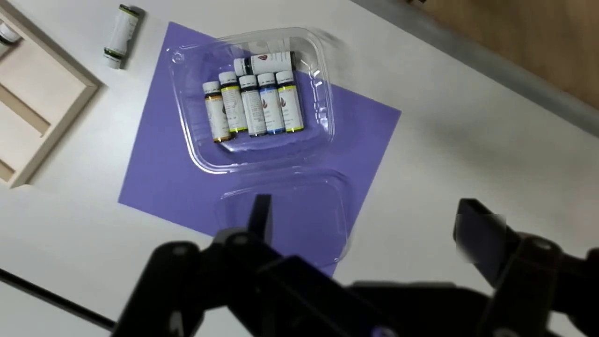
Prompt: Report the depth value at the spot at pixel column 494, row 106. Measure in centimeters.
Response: Maybe 47.1 centimeters.

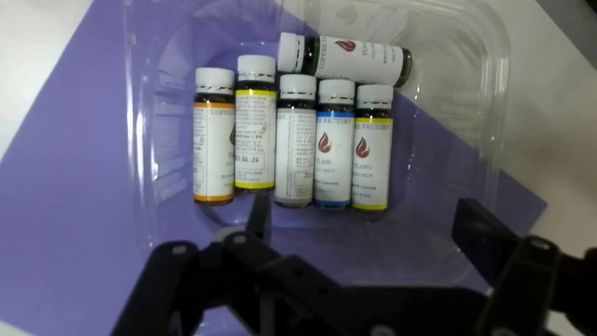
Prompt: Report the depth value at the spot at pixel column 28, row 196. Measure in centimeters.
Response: Maybe 21.1 centimeters.

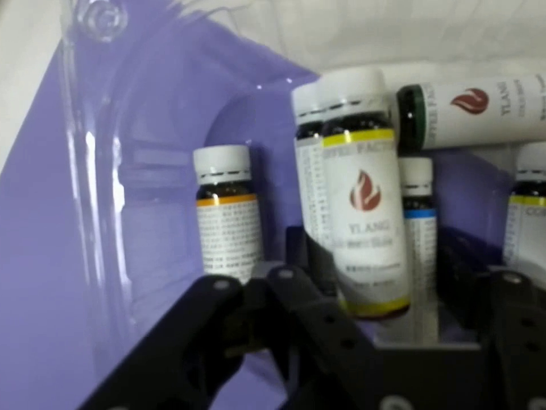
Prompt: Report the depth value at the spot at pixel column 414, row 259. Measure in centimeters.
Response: Maybe 14.9 centimeters.

